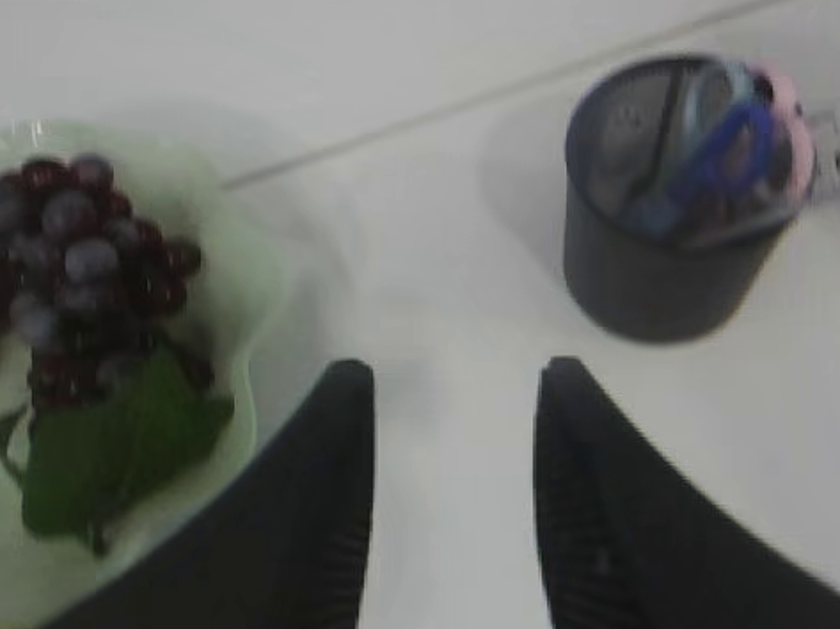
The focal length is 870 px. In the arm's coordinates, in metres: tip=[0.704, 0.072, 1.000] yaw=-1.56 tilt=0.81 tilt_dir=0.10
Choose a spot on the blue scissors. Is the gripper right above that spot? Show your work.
Blue scissors: at (739, 139)
Going straight down, the gripper lands at: (501, 545)
Gap right in the picture ≈ 0.082 m
Gap up in the picture ≈ 0.116 m
Picture right, in the arm's axes = (cos(yaw), sin(yaw)) = (cos(-1.56), sin(-1.56)) = (0.011, -1.000)
Picture up, in the arm's axes = (-sin(yaw), cos(yaw)) = (1.000, 0.011)
Move = gap right × picture right + gap up × picture up = 0.082 × (0.011, -1.000) + 0.116 × (1.000, 0.011) = (0.117, -0.081) m
Goal = tip + move = (0.704, 0.072) + (0.117, -0.081) = (0.821, -0.009) m
Distance to move = √(0.117² + (-0.081)²) = 0.142 m
Lined up (within 0.02 m)? 0.142 ≥ 0.02, so no
